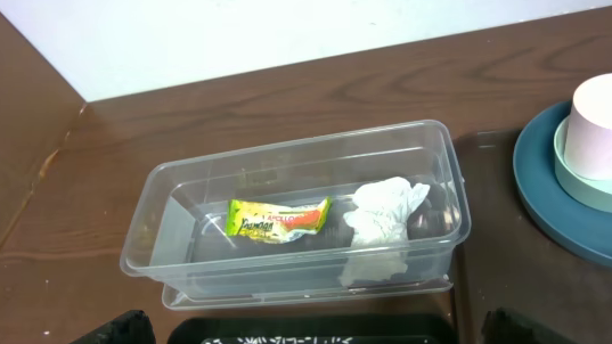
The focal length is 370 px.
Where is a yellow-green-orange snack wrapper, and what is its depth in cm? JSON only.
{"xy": [271, 223], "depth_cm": 42.5}
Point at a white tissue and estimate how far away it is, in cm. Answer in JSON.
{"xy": [388, 201], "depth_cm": 39.1}
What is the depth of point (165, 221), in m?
0.411
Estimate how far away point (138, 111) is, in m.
0.679
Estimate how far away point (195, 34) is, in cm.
61.0
